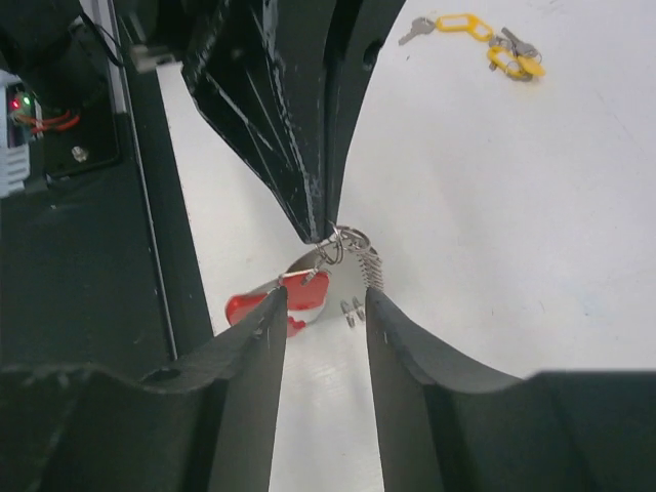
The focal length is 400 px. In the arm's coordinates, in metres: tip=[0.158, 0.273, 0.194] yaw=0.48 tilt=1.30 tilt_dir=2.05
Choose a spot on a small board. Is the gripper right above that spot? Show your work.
Small board: at (30, 114)
Spot straight below the gripper: (328, 367)
Error right in the image ≈ -0.313 m
Error up in the image ≈ 0.254 m
Image right, in the arm's axes = (cos(yaw), sin(yaw)) = (cos(0.48), sin(0.48)) = (0.887, 0.462)
Image up, in the arm's axes = (-sin(yaw), cos(yaw)) = (-0.462, 0.887)
Move = error right * image right + error up * image up = -0.313 * (0.887, 0.462) + 0.254 * (-0.462, 0.887) = (-0.395, 0.081) m
Target = tip + move = (0.158, 0.273) + (-0.395, 0.081) = (-0.237, 0.354) m
Distance to move = sqrt((-0.395)^2 + 0.081^2) = 0.403 m
Lined up (within 0.02 m)? 0.403 >= 0.02, so no
